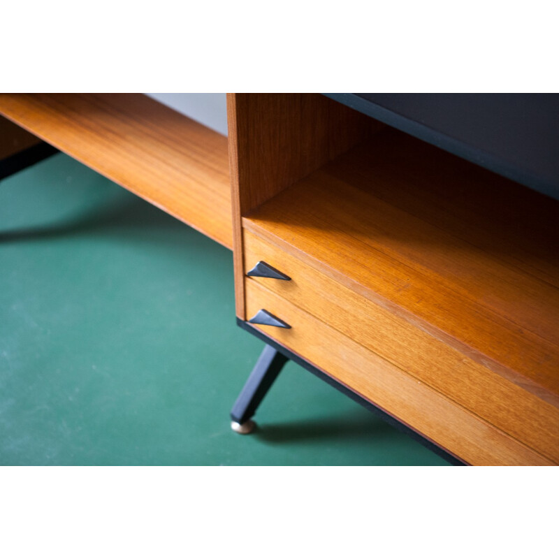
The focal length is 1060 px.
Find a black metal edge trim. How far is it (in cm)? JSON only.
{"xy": [354, 397], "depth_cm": 142.5}
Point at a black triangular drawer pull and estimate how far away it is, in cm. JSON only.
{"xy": [267, 272], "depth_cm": 137.6}
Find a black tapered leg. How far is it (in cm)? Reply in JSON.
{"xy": [257, 385], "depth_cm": 166.7}
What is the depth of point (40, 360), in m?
1.82
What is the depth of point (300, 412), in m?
1.75
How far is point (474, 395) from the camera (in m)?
1.26
